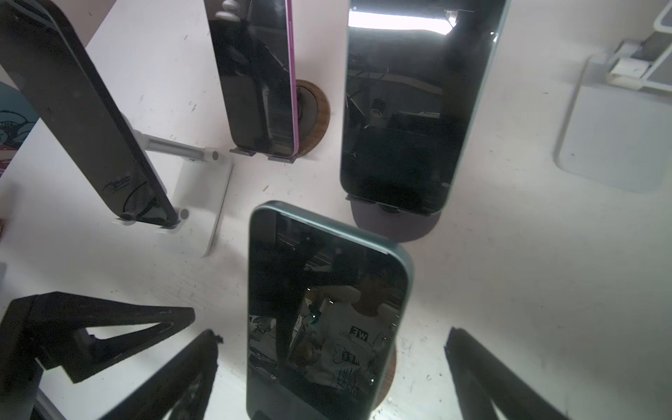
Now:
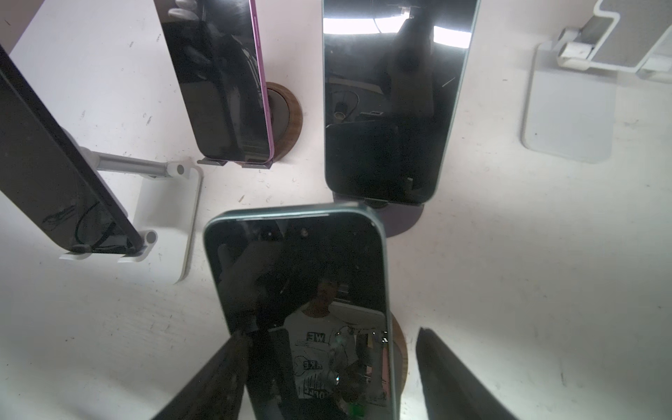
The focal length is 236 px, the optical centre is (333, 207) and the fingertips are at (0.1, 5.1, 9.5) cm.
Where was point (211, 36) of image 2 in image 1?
[251, 37]
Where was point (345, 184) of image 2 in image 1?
[359, 189]
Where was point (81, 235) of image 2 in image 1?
[130, 204]
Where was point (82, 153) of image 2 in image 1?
[134, 135]
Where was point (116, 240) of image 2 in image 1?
[158, 212]
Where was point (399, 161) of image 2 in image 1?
[413, 173]
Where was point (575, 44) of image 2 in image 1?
[630, 61]
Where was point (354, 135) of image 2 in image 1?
[371, 143]
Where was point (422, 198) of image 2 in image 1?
[432, 210]
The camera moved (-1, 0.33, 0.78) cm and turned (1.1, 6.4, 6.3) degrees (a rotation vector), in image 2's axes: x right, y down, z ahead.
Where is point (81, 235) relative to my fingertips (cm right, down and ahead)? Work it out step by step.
Match in image 1: (130, 204)
Lens distortion: small
With the camera's turn undone = (130, 204) rotated by (-1.1, -6.4, -6.3) degrees = (80, 235)
Shift in x = 80 − 81 = -1 px, too small to triangulate
Depth by eye ≈ 17.3 cm
Right of the camera = (x − centre x) × depth ÷ focal length = (81 − 333) × 17.3 ÷ 236 = -18.5 cm
Down from the camera = (y − centre y) × depth ÷ focal length = (235 − 207) × 17.3 ÷ 236 = 2.1 cm
From the fingertips = (right, down, depth) − fingertips = (-18.5, 2.1, 17.3) − (0.1, 5.1, 9.5) = (-18.6, -3.0, 7.8) cm
If I closed now, would that point be between the fingertips? no
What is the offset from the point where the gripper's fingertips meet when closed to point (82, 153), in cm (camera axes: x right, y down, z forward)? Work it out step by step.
Match in image 1: (134, 135)
Lens distortion: small
With the camera's turn undone = (134, 135) rotated by (-1.1, -6.4, -6.3) degrees = (78, 158)
Shift in y = 158 − 153 = 5 px, too small to triangulate
Depth by eye ≈ 14.3 cm
Right of the camera ≈ -15.3 cm
Down from the camera ≈ -3.1 cm
From the fingertips = (right, down, depth) − fingertips = (-15.3, -3.1, 14.3) − (0.1, 5.1, 9.5) = (-15.4, -8.2, 4.8) cm
If I closed now, would that point be between the fingertips? no
